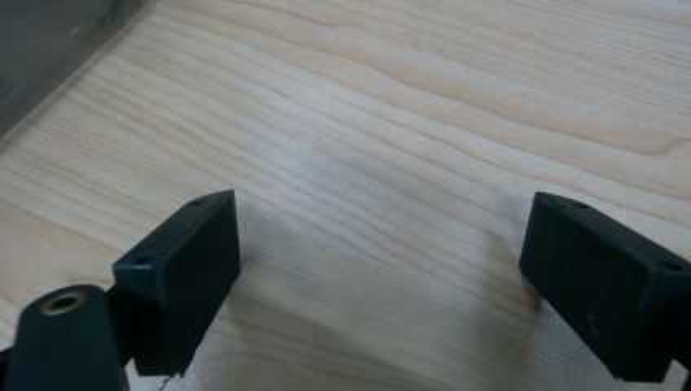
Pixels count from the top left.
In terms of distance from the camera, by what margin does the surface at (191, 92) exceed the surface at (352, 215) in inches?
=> 0.9 inches
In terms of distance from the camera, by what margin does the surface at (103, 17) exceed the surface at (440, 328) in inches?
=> 2.4 inches
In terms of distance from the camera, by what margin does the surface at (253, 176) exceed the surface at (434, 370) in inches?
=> 1.0 inches
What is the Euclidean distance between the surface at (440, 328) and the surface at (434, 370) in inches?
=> 0.4 inches
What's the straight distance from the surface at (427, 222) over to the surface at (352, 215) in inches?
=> 0.9 inches
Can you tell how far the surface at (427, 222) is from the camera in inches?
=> 4.2 inches
